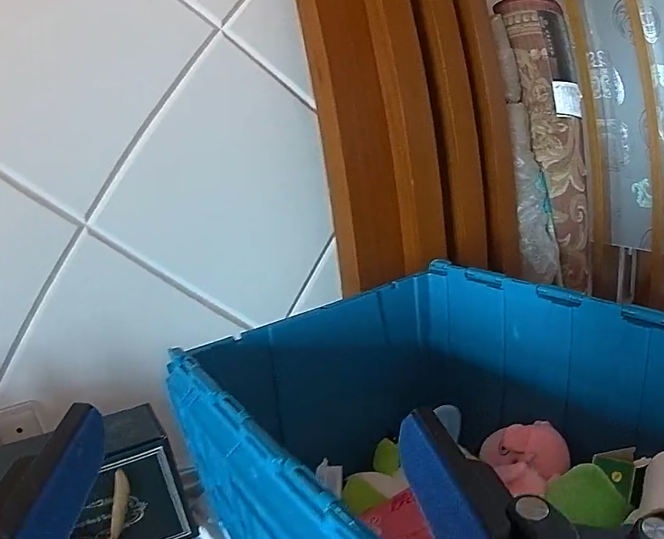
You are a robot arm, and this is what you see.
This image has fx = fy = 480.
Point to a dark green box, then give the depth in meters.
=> 125,497, 0.49 meters
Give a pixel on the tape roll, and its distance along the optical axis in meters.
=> I can't find the tape roll in this picture.
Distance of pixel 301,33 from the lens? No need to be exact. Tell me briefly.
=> From where the picture was taken, pixel 301,33 is about 0.85 meters away.
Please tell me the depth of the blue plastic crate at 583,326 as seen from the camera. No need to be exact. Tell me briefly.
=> The blue plastic crate at 583,326 sits 0.48 meters from the camera.
